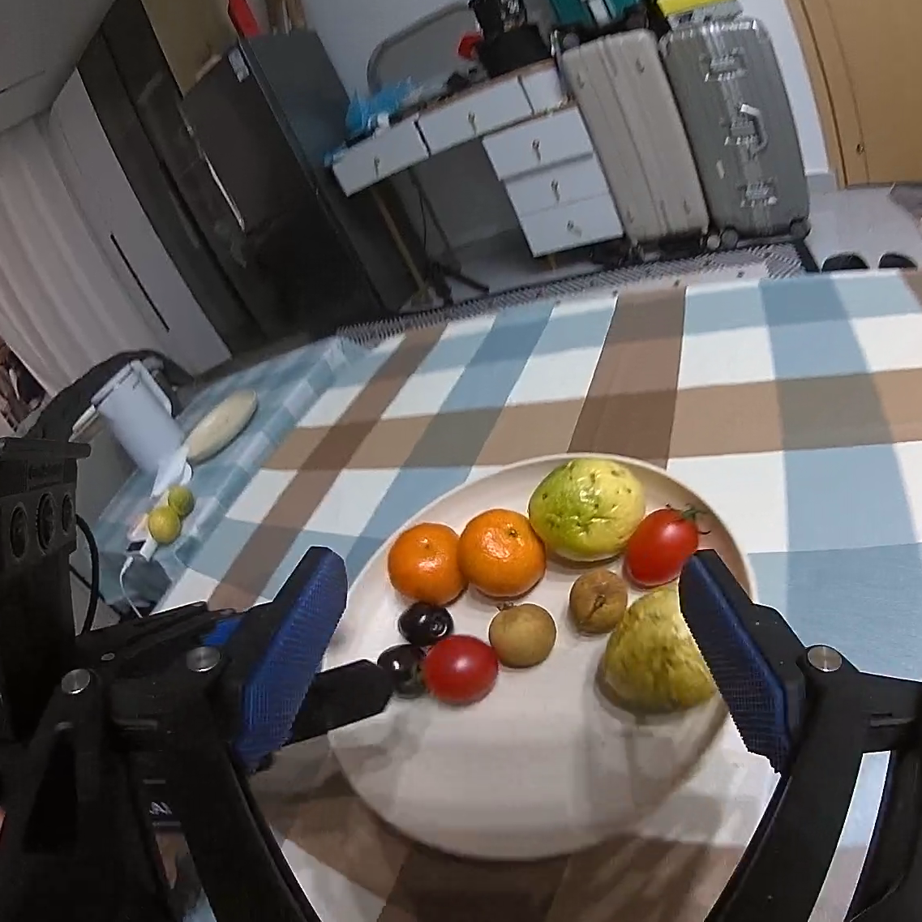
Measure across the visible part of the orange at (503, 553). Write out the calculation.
Physical span ≈ 4.0 cm
Edges: (463, 574), (538, 536)
Apparent span = √((538 - 463)² + (574 - 536)²) = 84 px
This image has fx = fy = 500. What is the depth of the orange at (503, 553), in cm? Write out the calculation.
Depth = focal length × physical span / apparent span = 500 × 4.0 / 84 = 23.8 cm
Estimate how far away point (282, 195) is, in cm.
184.9
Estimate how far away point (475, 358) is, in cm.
46.4
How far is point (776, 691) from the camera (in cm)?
6.6
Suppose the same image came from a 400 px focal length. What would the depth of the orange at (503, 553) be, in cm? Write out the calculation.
Depth = focal length × physical span / apparent span = 400 × 4.0 / 84 = 19.0 cm
